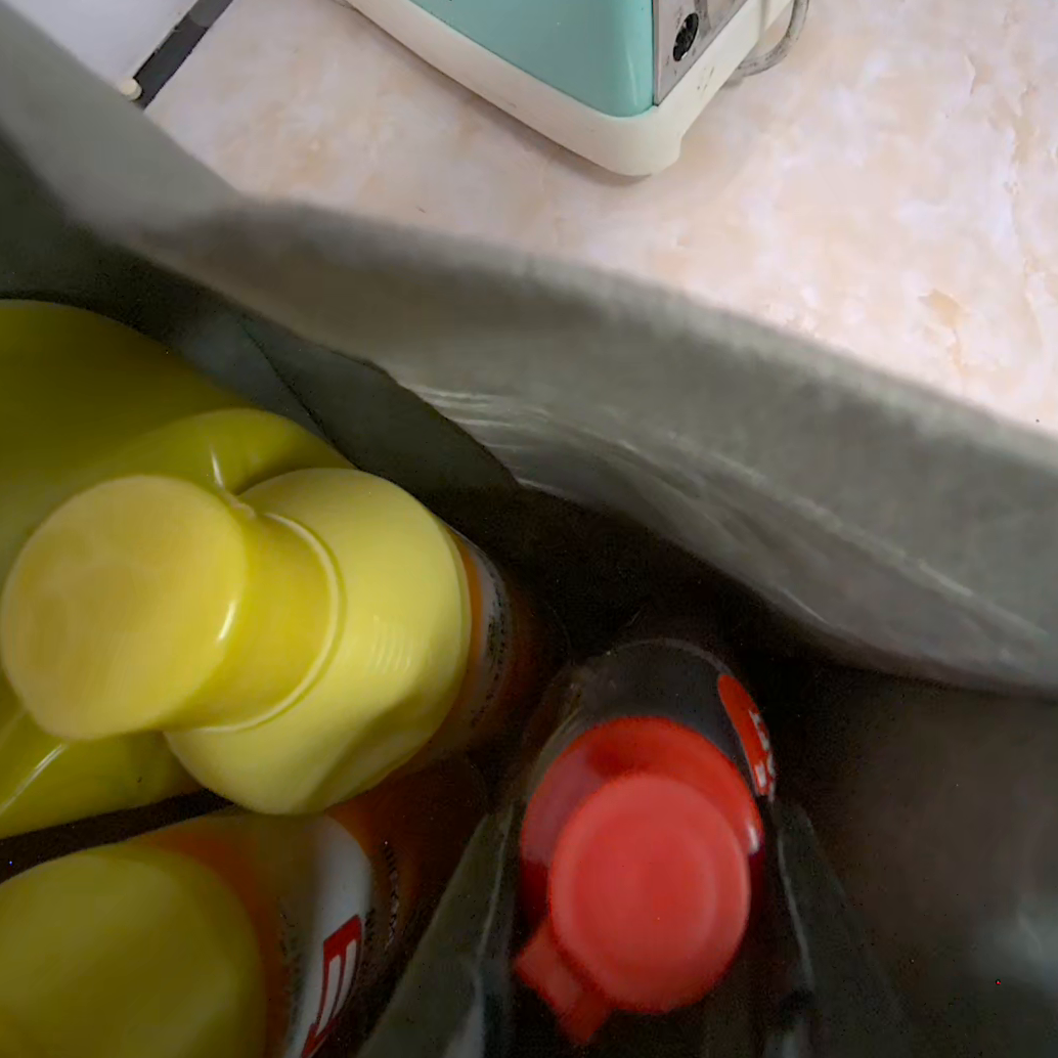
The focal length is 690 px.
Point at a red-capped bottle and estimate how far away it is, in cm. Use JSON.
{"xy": [655, 763], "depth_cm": 7.2}
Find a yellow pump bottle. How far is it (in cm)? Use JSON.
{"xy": [287, 623], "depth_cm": 8.4}
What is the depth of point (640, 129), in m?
0.34
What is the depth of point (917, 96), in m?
0.38
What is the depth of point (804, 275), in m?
0.35
